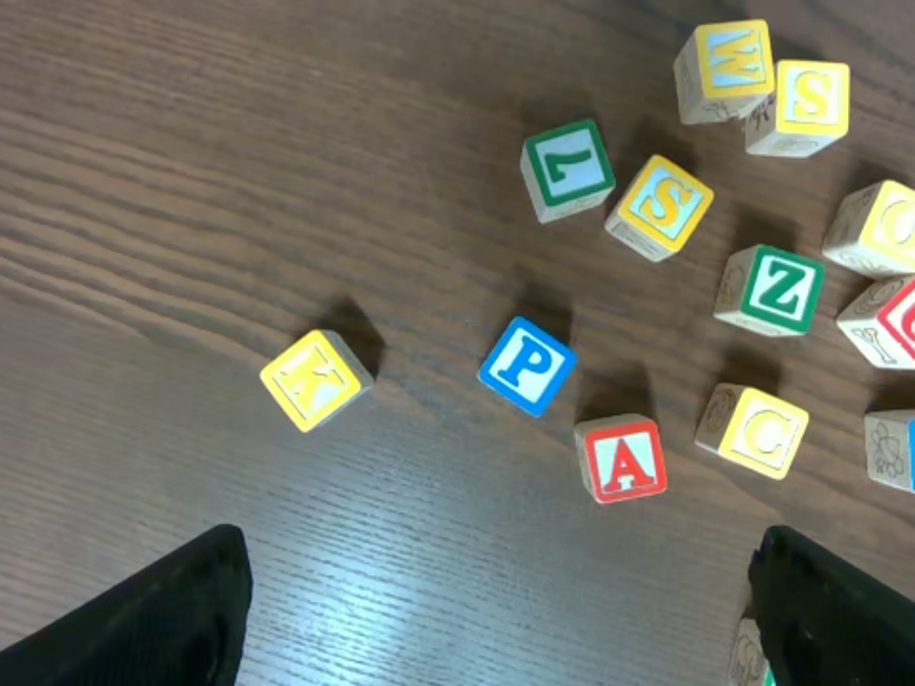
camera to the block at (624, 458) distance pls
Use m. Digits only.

0.246

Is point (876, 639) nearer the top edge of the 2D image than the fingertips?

no

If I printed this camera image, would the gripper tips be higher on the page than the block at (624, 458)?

no

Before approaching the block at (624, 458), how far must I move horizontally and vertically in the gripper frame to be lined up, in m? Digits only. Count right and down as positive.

(0.051, 0.077)

